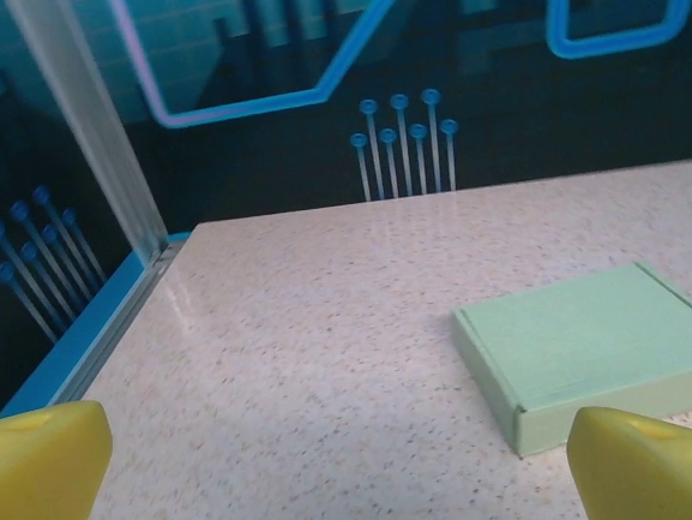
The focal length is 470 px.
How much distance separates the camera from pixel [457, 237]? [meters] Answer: Its depth is about 0.52 meters.
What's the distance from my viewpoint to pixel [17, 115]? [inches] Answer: 19 inches, roughly.
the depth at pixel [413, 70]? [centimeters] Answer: It's roughly 53 centimeters from the lens.
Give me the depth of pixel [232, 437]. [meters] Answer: The depth is 0.35 meters.
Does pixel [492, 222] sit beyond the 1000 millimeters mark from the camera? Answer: no
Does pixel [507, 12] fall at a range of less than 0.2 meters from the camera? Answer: no
